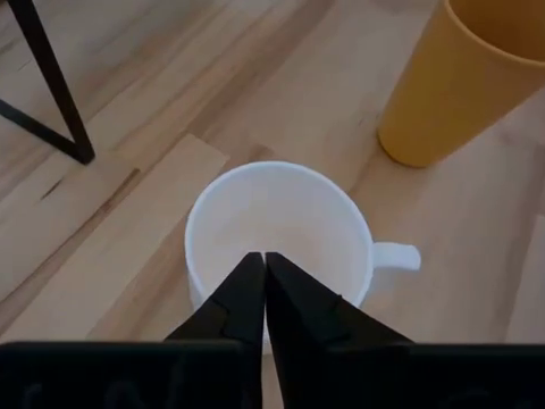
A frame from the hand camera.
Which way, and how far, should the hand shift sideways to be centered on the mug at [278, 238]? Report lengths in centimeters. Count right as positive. 1.7
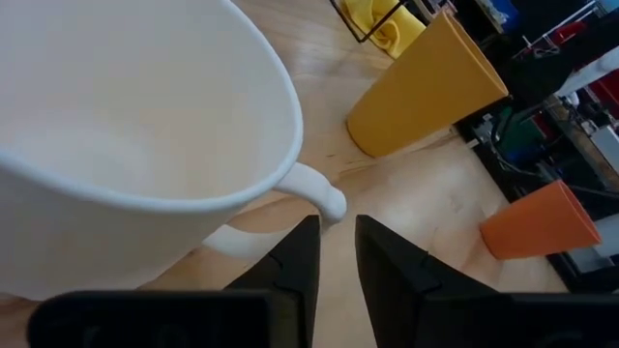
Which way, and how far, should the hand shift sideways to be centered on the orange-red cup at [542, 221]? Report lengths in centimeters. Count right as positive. 25.4
